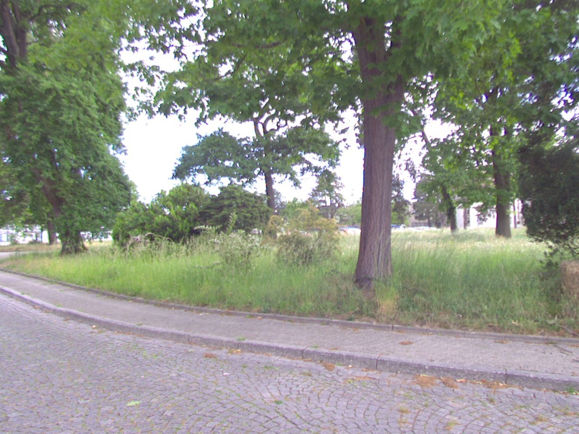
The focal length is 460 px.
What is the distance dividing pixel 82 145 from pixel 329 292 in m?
22.9

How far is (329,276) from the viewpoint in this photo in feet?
33.8

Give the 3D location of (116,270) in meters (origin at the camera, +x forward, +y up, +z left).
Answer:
(12.48, -1.40, 4.63)

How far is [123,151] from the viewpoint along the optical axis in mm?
57847

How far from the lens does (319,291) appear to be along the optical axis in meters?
8.55

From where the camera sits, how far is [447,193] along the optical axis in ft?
127

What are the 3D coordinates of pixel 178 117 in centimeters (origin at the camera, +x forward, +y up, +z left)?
(649, 136, 154)

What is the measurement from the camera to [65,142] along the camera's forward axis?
2279 cm

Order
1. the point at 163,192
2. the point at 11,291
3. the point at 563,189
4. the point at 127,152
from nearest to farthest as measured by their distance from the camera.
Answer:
the point at 563,189 < the point at 11,291 < the point at 163,192 < the point at 127,152

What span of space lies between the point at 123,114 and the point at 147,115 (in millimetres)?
366

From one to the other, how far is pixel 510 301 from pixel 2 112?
879 inches

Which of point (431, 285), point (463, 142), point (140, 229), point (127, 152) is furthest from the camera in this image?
point (127, 152)

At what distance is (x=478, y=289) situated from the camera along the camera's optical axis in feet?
26.7

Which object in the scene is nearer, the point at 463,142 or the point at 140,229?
the point at 463,142

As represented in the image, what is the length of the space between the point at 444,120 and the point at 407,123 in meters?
5.02

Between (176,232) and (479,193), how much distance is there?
868 inches

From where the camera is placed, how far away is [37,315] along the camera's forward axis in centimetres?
942

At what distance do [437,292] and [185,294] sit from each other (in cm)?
502

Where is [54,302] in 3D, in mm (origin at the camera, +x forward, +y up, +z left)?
(10521, -1861, 5278)

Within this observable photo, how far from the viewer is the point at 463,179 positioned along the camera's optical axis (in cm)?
3089

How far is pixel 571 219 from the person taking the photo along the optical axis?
9276 mm

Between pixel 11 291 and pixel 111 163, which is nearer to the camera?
pixel 11 291

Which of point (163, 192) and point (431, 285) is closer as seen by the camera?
point (431, 285)
